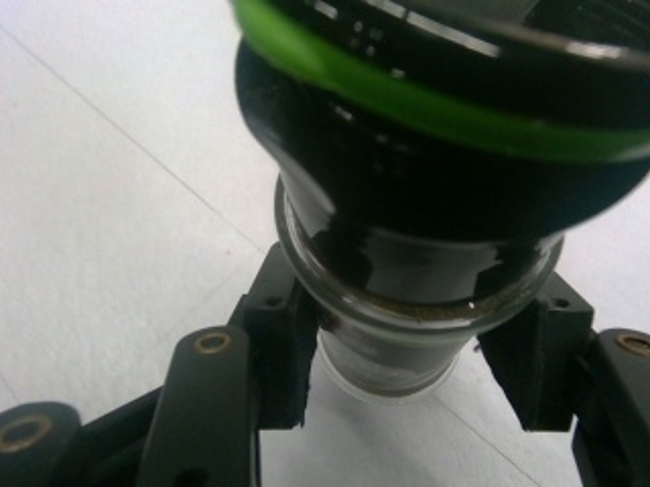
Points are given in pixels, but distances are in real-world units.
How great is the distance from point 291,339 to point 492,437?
96mm

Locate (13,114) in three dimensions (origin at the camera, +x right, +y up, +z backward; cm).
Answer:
(-15.0, 6.2, -22.3)

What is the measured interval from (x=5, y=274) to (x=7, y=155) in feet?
0.210

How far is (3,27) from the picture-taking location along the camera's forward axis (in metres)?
0.258

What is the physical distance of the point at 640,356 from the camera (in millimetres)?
61

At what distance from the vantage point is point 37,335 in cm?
16.6

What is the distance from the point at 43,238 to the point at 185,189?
5.9 cm

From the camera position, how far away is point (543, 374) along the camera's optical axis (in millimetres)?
70

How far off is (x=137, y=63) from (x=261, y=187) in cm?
10.8

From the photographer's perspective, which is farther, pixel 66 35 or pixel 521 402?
pixel 66 35

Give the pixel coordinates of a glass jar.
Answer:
[435,234]

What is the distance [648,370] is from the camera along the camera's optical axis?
0.057 m

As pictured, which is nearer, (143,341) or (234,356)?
(234,356)

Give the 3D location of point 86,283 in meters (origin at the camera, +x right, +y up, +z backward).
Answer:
(-0.090, -0.015, -0.174)

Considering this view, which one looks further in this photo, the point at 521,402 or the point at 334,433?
the point at 334,433

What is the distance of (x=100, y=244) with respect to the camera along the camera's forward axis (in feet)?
0.597

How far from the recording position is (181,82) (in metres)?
0.224

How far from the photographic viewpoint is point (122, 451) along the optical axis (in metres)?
0.060
